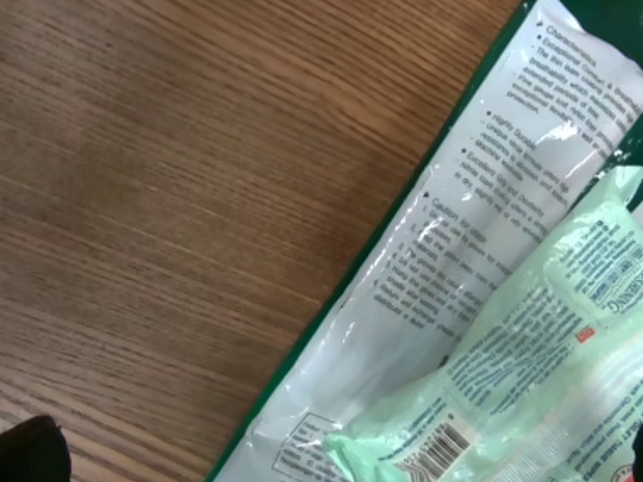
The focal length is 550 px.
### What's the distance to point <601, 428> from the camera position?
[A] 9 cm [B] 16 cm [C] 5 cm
[B]

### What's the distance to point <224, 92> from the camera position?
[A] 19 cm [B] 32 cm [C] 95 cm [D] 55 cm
[A]

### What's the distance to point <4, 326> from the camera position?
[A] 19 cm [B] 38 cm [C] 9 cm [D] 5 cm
[A]

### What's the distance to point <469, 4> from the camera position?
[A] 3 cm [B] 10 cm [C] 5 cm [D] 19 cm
[D]

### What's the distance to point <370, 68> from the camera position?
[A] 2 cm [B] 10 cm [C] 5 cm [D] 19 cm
[D]

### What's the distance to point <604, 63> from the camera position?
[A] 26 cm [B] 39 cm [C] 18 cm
[C]

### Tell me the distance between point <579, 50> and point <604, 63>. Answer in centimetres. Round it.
1 cm

